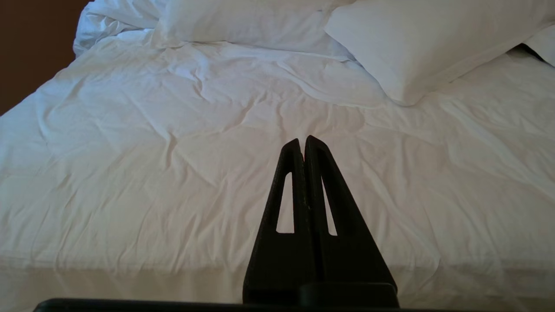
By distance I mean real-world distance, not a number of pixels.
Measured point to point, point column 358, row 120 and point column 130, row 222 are 54 centimetres apart.
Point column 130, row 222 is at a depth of 50 centimetres.
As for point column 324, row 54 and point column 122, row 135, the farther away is point column 324, row 54.
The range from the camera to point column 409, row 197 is 51 centimetres.
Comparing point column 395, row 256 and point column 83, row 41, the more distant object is point column 83, row 41.
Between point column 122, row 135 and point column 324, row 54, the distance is 68 centimetres.
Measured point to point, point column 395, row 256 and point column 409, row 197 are 12 centimetres apart.
